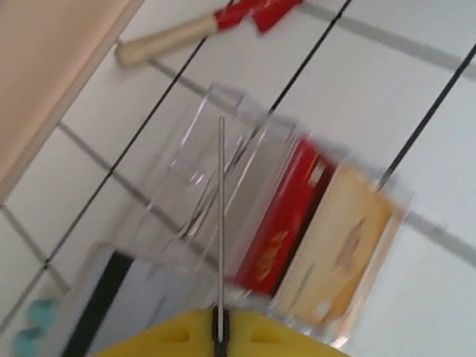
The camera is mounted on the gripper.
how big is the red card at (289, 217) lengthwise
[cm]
8.4 centimeters
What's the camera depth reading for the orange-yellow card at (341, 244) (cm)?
27.3 centimeters
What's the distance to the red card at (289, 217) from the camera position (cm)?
26.6 centimeters
